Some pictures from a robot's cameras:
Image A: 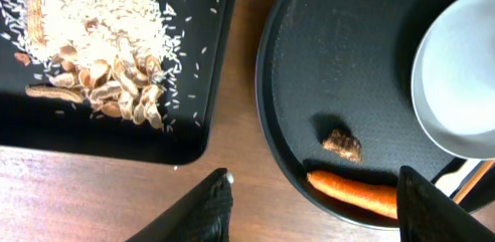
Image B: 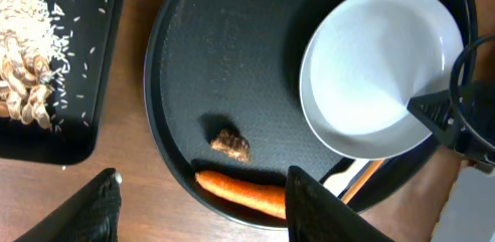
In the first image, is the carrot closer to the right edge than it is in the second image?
yes
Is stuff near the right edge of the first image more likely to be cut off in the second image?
no
